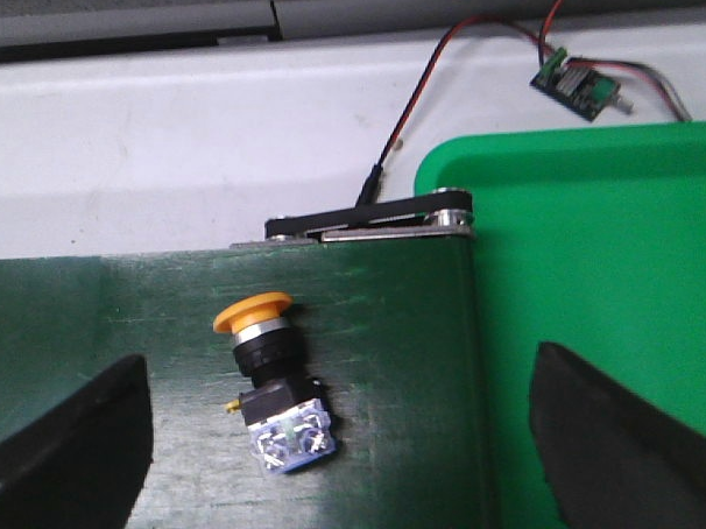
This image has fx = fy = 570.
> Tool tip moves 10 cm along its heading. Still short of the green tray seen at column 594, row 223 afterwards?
yes
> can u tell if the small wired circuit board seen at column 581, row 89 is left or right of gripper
right
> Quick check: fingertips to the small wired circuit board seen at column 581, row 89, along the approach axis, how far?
approx. 30.0 cm
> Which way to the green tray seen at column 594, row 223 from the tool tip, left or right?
right
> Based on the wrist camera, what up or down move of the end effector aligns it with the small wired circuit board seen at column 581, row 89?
up: 2.7 cm
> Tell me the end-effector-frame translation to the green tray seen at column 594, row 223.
right: 15.5 cm, down: 4.7 cm, forward: 24.0 cm
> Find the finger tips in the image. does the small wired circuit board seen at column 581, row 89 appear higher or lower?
higher
